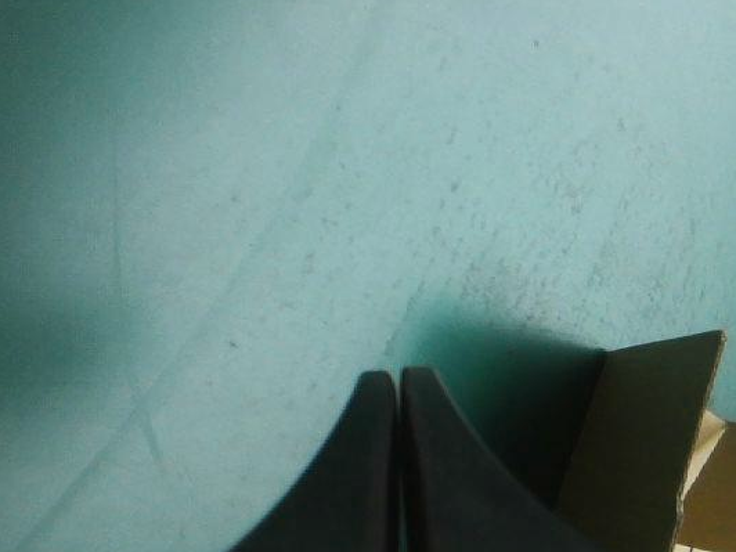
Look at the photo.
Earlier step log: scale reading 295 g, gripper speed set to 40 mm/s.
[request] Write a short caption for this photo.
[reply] Gripper above a scuffed surface beside cardboard
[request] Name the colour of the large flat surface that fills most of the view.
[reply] Pale teal-green
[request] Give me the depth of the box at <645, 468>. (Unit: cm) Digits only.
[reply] 26.9
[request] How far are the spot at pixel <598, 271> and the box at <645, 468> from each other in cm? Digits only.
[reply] 10.1
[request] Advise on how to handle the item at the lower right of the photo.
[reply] Grip the upright cardboard flap gently by its edge so that it doesn't bend or crease.
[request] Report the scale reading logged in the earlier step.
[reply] The scale reading logged in the earlier step was 295 g.
